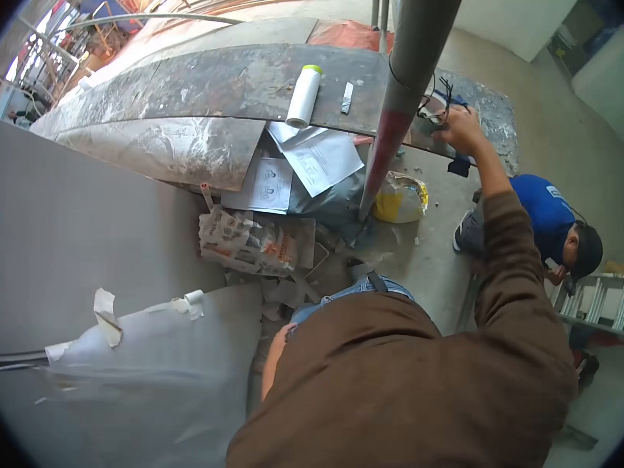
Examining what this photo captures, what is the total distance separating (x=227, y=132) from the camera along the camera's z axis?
865 millimetres

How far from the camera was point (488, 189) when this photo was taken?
332mm

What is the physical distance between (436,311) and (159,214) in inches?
59.66

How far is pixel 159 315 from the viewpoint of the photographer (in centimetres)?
68.7

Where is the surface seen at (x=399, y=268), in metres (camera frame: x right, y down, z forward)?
(0.506, 0.204, 1.319)

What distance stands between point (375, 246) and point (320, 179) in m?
0.608

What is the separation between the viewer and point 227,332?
1.023 m

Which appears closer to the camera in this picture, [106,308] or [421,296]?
[106,308]

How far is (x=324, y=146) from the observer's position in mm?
940

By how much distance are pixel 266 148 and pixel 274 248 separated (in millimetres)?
421

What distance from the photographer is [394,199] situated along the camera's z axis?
3.556ft

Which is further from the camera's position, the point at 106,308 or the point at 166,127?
the point at 166,127

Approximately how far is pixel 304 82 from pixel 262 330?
4.217 ft

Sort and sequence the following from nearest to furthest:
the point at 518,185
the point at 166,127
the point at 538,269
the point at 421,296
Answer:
1. the point at 538,269
2. the point at 518,185
3. the point at 166,127
4. the point at 421,296

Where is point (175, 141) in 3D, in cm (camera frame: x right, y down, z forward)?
(-61.8, -41.0, 89.4)

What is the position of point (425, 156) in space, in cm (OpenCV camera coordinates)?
(66.7, -45.9, 125.8)

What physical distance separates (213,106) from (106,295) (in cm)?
64.9

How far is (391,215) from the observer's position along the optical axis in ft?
3.836

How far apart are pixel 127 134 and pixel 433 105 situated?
4.523 ft

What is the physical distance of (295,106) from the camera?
1.675ft

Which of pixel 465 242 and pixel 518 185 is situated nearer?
pixel 518 185

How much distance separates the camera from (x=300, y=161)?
90.7cm

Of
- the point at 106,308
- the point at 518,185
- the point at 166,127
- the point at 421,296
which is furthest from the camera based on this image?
the point at 421,296
